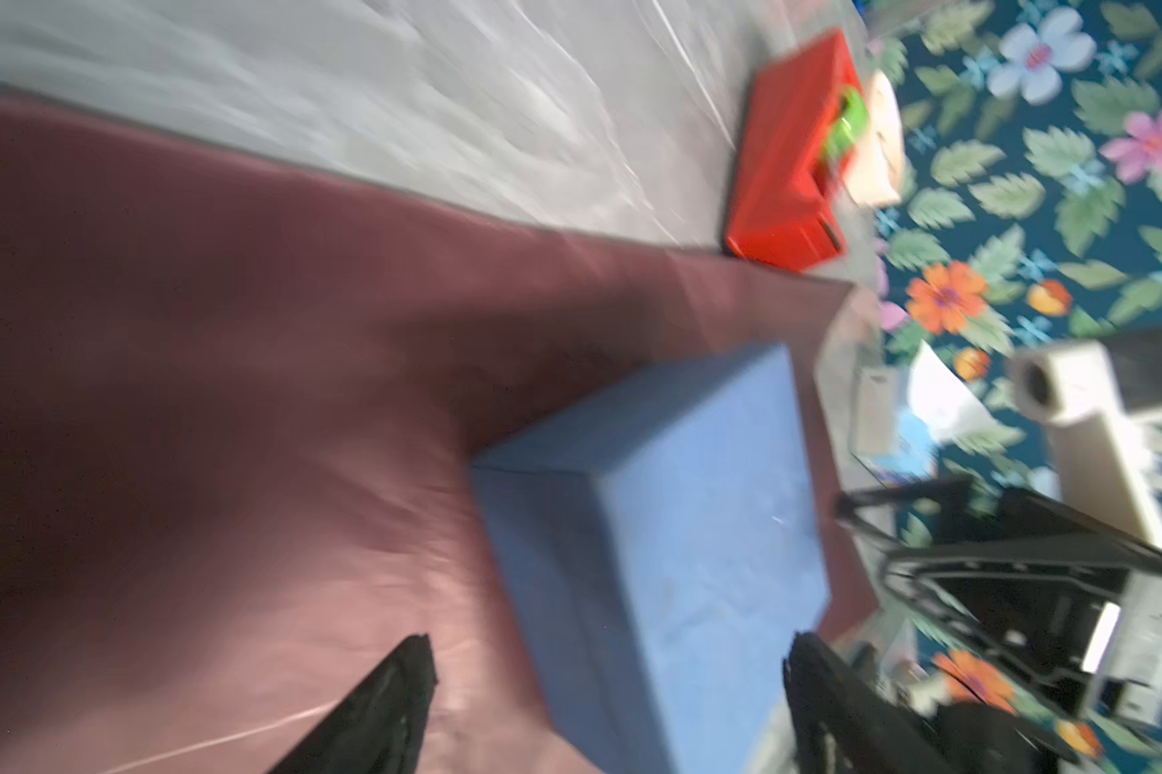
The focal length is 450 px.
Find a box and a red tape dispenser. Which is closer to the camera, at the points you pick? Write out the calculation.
Box: pixel (660, 554), depth ≈ 13.7 cm
Red tape dispenser: pixel (790, 174), depth ≈ 29.3 cm
Depths: 13.7 < 29.3
Closer to the camera: box
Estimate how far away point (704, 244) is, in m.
0.30
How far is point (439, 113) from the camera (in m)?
0.17
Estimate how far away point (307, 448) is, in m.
0.14
